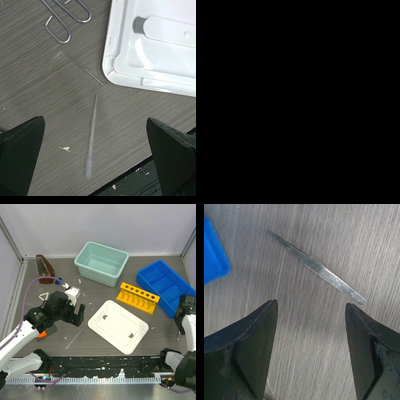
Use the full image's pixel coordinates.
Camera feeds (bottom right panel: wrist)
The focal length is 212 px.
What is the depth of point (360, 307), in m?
0.224
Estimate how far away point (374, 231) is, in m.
0.201
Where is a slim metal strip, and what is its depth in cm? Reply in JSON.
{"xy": [317, 267], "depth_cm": 21.1}
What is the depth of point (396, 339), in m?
0.082
